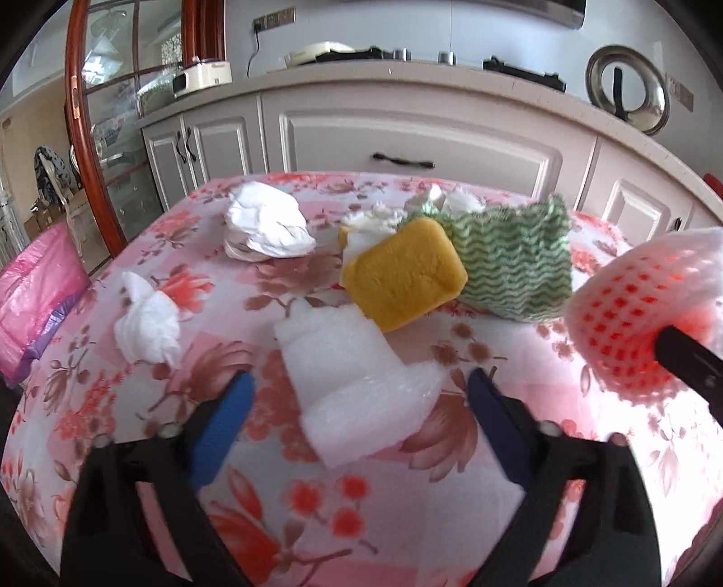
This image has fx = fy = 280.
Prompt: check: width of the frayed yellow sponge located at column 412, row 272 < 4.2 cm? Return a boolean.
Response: False

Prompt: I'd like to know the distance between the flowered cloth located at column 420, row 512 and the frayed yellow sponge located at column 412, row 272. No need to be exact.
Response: 0.12 m

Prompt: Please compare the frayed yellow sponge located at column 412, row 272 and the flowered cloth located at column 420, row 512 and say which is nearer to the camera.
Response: The flowered cloth

